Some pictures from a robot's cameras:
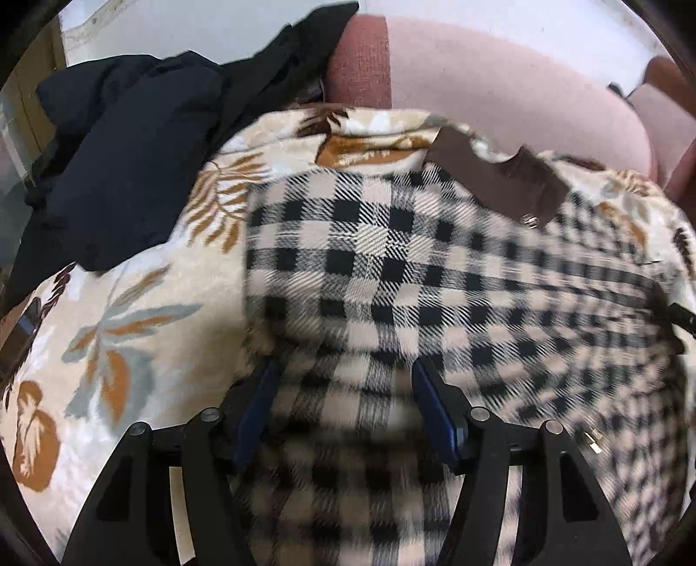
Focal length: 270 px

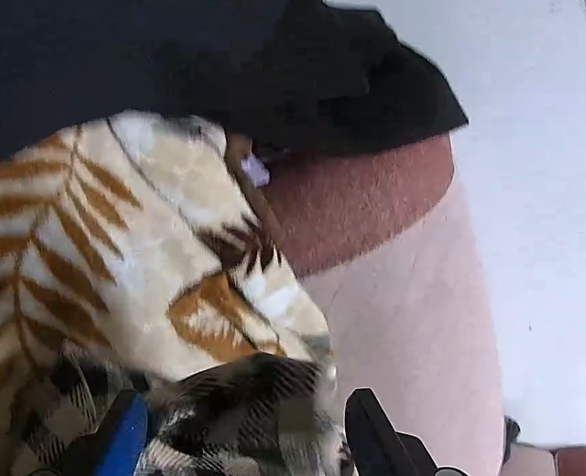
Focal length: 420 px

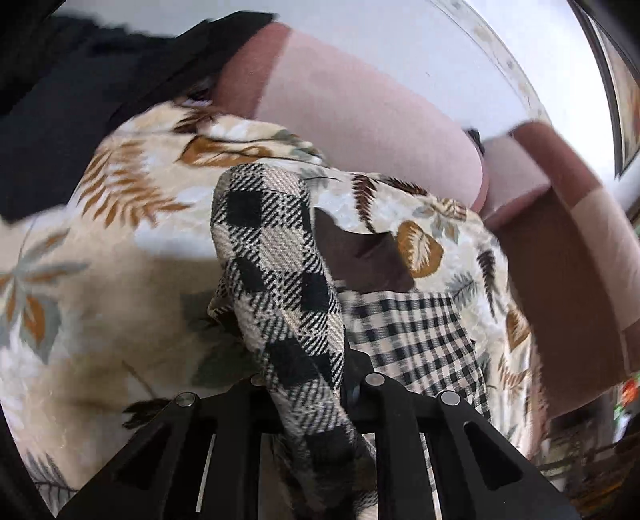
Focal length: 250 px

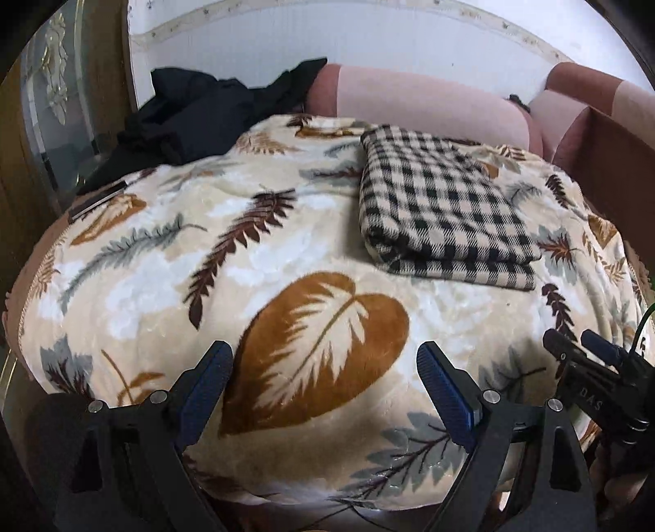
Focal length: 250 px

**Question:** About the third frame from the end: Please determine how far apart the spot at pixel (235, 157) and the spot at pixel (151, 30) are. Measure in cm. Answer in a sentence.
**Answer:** That's roughly 15.6 cm.

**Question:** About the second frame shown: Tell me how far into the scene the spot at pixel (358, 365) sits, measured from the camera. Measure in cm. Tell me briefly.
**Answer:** 43.9 cm.

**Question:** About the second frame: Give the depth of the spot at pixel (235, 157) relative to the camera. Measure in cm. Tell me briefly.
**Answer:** Estimated at 29.4 cm.

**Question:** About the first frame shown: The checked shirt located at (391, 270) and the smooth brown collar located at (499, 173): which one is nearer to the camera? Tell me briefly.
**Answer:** Closer: the checked shirt

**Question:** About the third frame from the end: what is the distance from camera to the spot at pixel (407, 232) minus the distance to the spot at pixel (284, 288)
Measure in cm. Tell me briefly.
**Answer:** By about 5.2 cm.

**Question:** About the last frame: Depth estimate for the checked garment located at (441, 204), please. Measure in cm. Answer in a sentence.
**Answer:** Its depth is about 25.5 cm.

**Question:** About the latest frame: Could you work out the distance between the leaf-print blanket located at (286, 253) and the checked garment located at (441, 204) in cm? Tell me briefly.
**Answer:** Estimated: 17.9 cm.

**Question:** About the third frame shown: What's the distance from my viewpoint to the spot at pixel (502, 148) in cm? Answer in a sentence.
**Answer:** The camera is 66.8 cm from the spot at pixel (502, 148).

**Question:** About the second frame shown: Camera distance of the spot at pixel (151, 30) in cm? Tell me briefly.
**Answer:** About 14.1 cm from the camera.

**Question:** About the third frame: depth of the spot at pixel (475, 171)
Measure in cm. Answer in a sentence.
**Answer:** I'd say 56.7 cm.

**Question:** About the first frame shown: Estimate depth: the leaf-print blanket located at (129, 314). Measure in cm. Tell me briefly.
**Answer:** Roughly 14.7 cm.

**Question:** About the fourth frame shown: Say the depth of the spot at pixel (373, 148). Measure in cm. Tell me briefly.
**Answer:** Looks like 32.1 cm.

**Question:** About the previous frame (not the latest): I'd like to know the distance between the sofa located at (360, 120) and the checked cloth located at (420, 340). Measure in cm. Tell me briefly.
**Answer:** About 40.3 cm apart.

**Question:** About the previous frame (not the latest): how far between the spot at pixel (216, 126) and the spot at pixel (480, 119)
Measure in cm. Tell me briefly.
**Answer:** Around 89.6 cm, point to point.

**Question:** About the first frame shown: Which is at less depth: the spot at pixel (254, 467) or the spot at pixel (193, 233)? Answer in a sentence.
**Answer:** The spot at pixel (254, 467) is nearer the lens.

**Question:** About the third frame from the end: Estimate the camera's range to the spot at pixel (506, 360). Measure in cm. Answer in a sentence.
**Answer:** It's about 76.9 cm away.

